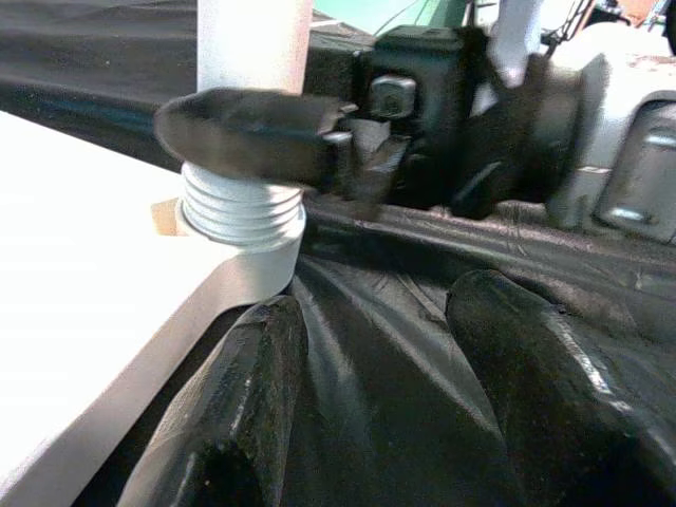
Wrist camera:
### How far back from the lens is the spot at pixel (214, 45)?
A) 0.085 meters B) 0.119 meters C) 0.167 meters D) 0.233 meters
B

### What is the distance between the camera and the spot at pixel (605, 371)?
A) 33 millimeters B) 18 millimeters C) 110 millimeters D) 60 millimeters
D

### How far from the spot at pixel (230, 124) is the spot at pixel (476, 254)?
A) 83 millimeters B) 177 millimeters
B

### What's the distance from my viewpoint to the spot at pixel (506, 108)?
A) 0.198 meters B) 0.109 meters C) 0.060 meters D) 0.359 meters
B

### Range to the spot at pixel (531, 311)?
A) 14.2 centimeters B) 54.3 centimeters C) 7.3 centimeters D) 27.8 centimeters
C

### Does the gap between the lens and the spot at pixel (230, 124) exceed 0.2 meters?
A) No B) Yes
A

